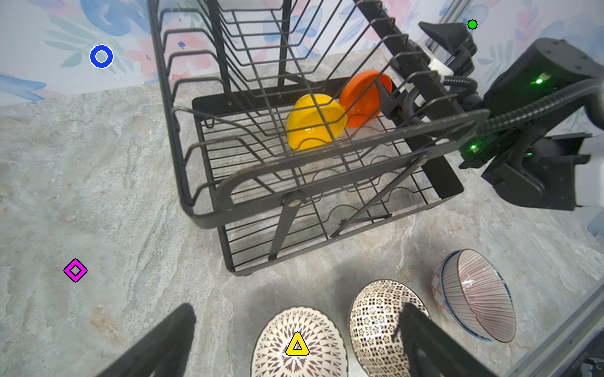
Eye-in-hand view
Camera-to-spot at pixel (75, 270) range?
29.3 centimetres

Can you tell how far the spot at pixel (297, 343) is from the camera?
29.2 centimetres

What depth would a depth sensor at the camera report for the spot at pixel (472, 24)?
60.4 centimetres

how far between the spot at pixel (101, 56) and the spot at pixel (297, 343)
55.8 centimetres

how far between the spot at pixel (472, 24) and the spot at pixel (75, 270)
103.0 centimetres

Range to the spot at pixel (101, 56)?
37.9 centimetres

